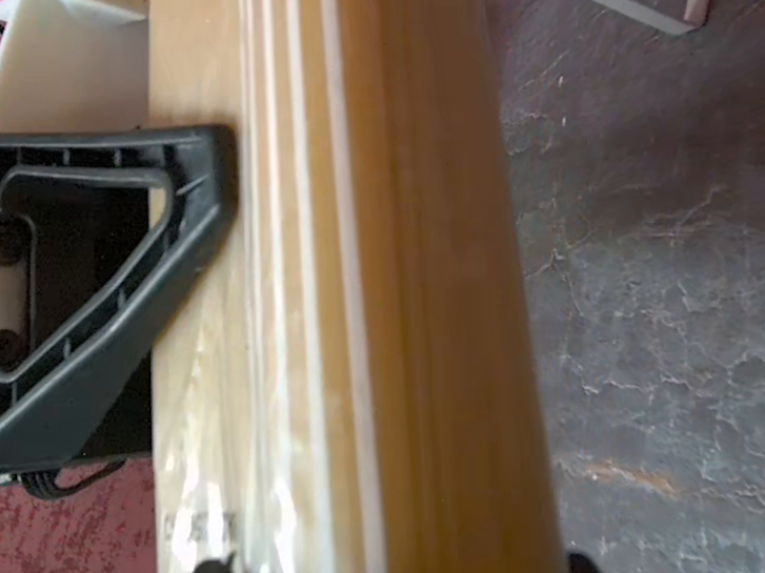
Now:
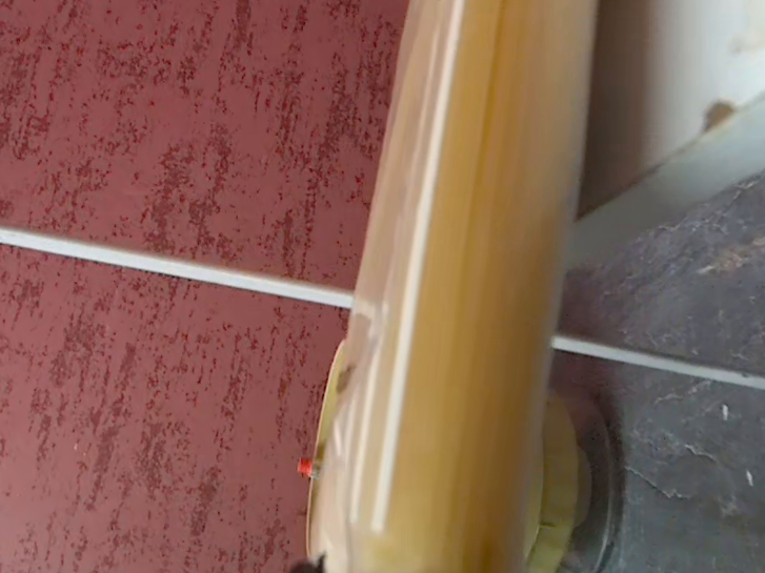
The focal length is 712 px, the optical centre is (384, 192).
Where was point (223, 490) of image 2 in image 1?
hidden
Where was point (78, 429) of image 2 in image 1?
hidden
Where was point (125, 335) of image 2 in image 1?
hidden
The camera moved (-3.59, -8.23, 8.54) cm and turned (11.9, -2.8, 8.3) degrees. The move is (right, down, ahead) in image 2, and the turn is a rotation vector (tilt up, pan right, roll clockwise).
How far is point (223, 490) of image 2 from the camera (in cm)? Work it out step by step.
Match in image 1: hidden, so can't triangulate
Estimated depth ≈ 54.9 cm
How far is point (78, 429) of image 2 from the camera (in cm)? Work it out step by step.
Match in image 1: hidden, so can't triangulate
Estimated depth ≈ 53.9 cm
